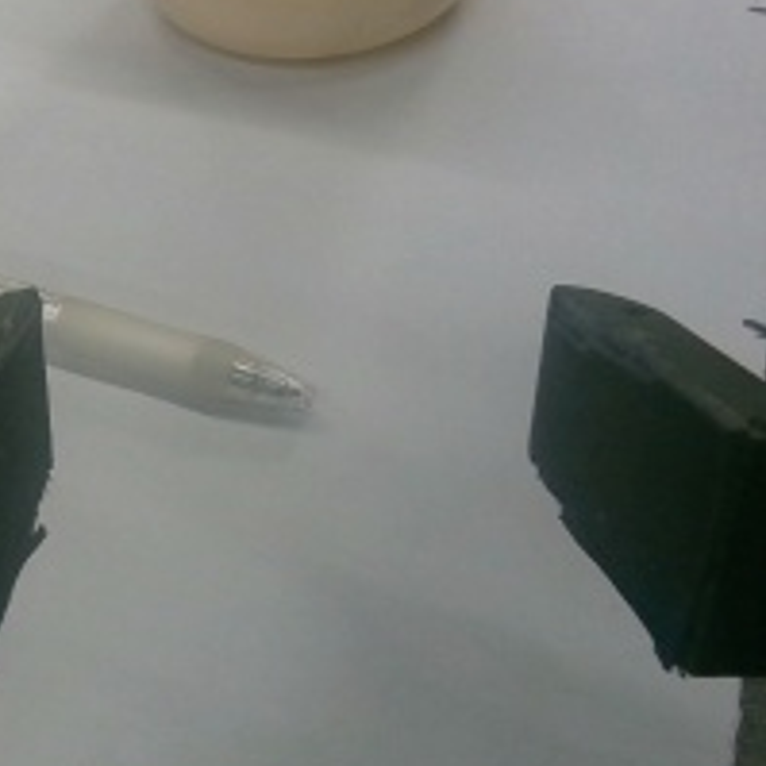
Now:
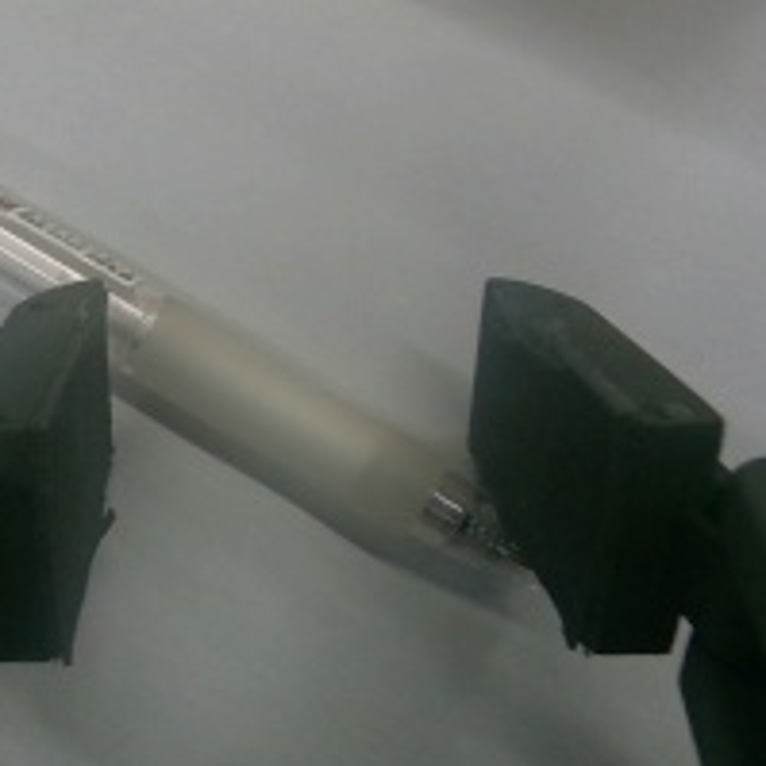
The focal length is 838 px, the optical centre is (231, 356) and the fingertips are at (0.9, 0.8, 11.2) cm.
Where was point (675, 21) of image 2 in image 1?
[381, 97]
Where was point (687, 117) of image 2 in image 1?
[396, 150]
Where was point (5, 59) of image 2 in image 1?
out of view
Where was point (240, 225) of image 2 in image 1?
[115, 259]
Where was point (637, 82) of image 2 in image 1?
[361, 136]
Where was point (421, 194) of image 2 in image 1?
[229, 224]
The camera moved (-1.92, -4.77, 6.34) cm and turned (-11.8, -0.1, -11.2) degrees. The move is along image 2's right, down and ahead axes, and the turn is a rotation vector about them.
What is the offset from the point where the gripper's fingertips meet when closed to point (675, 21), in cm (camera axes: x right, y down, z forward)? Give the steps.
Same point in image 1: (381, 97)
Lens distortion: small
With the camera's turn undone = (381, 97) rotated by (11.8, 0.1, 11.2) degrees = (465, -68)
Disparity in x = 465 - 675 = -210 px
Pixels from centre = 465 - 231 = 234 px
Depth = (focal length * move right - pixels from centre * move ahead) / disparity = (838 * (-1.92) - 234 * 6.34) / (-210) = (-1608.96 - 1483.56) / (-210) = -3092.52 / (-210) = 14.7 cm
Right of the camera = (x - centre x) * depth / focal length = (675 - 231) * 14.7 / 838 = 7.8 cm
Down from the camera = (y - centre y) * depth / focal length = (21 - 356) * 14.7 / 838 = -5.9 cm
Offset = (right, down, depth) - fingertips = (7.8, -5.9, 14.7) - (0.9, 0.8, 11.2) = (6.9, -6.7, 3.5) cm
Between the fingers? no
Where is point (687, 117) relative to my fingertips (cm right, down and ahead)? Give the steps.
Same point in image 1: (396, 150)
Lens distortion: small
With the camera's turn undone = (396, 150) rotated by (11.8, 0.1, 11.2) degrees = (467, -4)
Disparity in x = 467 - 687 = -220 px
Pixels from centre = 467 - 231 = 236 px
Depth = (focal length * move right - pixels from centre * move ahead) / disparity = (838 * (-1.92) - 236 * 6.34) / (-220) = (-1608.96 - 1496.24) / (-220) = -3105.2 / (-220) = 14.1 cm
Right of the camera = (x - centre x) * depth / focal length = (687 - 231) * 14.1 / 838 = 7.7 cm
Down from the camera = (y - centre y) * depth / focal length = (117 - 356) * 14.1 / 838 = -4.0 cm
Offset = (right, down, depth) - fingertips = (7.7, -4.0, 14.1) - (0.9, 0.8, 11.2) = (6.8, -4.8, 2.9) cm
Between the fingers? no
